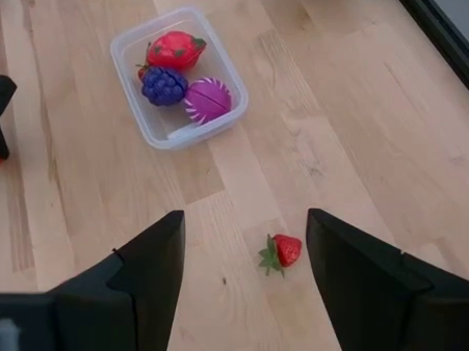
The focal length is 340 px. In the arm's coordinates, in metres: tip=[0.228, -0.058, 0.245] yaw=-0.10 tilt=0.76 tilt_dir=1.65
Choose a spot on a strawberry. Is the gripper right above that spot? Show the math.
Strawberry: at (281, 252)
Where the gripper would land: (263, 277)
Offset right in the picture ≈ 0.019 m
Offset up in the picture ≈ 0.021 m
Picture right, in the arm's axes = (cos(yaw), sin(yaw)) = (cos(-0.10), sin(-0.10)) = (0.995, -0.100)
Picture up, in the arm's axes = (-sin(yaw), cos(yaw)) = (0.100, 0.995)
Move = offset right × picture right + offset up × picture up = 0.019 × (0.995, -0.100) + 0.021 × (0.100, 0.995) = (0.021, 0.019) m
Goal = tip + move = (0.228, -0.058) + (0.021, 0.019) = (0.249, -0.039) m
Distance to move = √(0.021² + 0.019²) = 0.028 m
Lined up (within 0.02 m)? 0.028 ≥ 0.02, so no
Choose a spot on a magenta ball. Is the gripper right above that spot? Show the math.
Magenta ball: at (207, 100)
Where the gripper would land: (263, 277)
Offset right in the picture ≈ -0.051 m
Offset up in the picture ≈ 0.184 m
Picture right, in the arm's axes = (cos(yaw), sin(yaw)) = (cos(-0.10), sin(-0.10)) = (0.995, -0.100)
Picture up, in the arm's axes = (-sin(yaw), cos(yaw)) = (0.100, 0.995)
Move = offset right × picture right + offset up × picture up = -0.051 × (0.995, -0.100) + 0.184 × (0.100, 0.995) = (-0.032, 0.188) m
Goal = tip + move = (0.228, -0.058) + (-0.032, 0.188) = (0.196, 0.130) m
Distance to move = √((-0.032)² + 0.188²) = 0.191 m
Lined up (within 0.02 m)? 0.191 ≥ 0.02, so no
